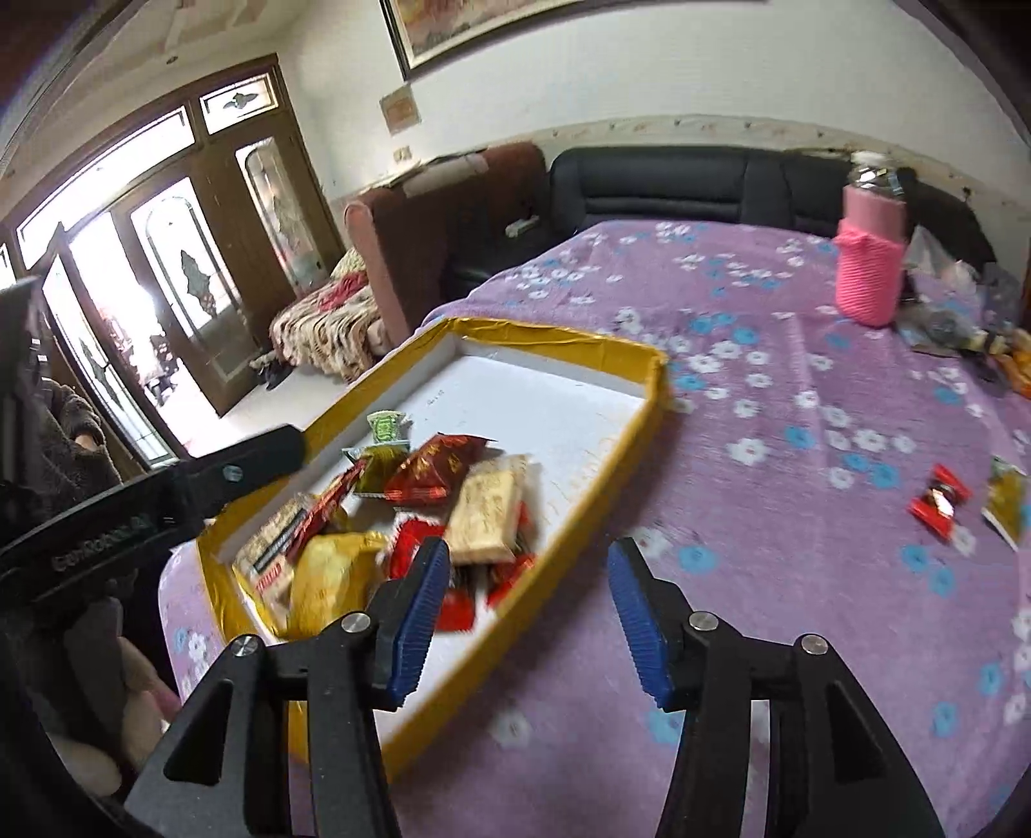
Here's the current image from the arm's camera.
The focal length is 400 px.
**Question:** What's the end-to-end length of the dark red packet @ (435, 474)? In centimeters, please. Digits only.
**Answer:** 5.7

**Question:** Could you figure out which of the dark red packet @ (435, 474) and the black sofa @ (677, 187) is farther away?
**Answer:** black sofa

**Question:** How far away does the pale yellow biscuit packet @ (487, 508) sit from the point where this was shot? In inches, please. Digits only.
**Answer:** 8.3

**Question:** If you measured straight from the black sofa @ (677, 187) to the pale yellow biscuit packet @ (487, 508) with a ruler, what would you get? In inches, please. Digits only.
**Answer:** 57.0

